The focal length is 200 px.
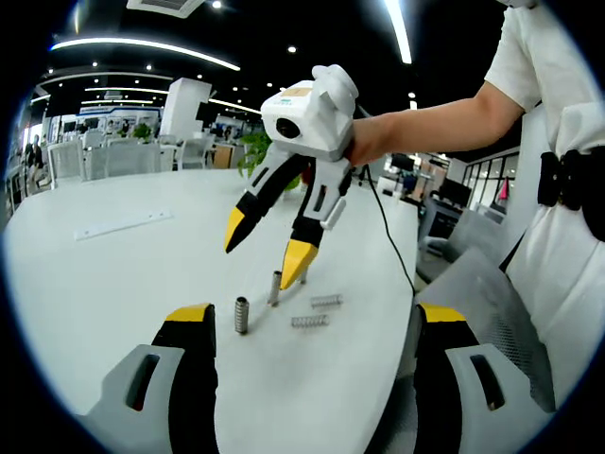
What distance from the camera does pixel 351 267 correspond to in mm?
432

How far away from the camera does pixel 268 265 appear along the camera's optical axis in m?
0.367

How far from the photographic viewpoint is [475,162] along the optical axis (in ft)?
14.754

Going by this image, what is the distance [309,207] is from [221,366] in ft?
0.634

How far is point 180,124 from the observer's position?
4.055 m

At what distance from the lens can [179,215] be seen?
17.90 inches

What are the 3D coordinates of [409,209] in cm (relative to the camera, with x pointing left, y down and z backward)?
(-74.2, -9.9, -138.6)

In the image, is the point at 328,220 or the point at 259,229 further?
the point at 259,229

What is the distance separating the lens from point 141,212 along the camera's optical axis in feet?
1.315

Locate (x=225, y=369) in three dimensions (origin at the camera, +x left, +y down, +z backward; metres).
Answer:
(0.091, 0.156, -0.156)

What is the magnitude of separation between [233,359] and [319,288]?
196 mm

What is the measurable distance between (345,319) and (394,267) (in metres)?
0.257

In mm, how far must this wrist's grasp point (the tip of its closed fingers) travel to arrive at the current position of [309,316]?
172

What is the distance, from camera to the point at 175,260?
0.960 feet

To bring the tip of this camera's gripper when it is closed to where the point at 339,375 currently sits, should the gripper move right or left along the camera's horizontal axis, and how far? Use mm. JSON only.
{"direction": "right", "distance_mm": 29}

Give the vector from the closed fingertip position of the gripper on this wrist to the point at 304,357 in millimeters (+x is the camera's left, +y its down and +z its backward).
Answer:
(11, 102, -85)

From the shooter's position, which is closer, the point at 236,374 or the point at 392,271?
the point at 236,374

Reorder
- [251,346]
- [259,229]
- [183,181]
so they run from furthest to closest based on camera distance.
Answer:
[183,181] → [259,229] → [251,346]

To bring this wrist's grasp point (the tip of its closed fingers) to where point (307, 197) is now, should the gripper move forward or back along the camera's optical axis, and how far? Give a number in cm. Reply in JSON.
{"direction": "forward", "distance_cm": 7.2}

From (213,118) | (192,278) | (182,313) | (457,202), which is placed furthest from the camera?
(213,118)

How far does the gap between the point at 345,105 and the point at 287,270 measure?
0.149 m

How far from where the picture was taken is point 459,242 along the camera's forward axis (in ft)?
4.501

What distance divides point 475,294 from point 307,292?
0.913 feet

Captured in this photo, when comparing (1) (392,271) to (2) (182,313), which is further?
(1) (392,271)

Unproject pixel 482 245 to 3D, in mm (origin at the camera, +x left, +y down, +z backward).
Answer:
(-1434, 192, -1219)

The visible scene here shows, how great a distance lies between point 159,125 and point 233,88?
253.7cm

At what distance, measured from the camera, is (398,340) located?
0.804 ft
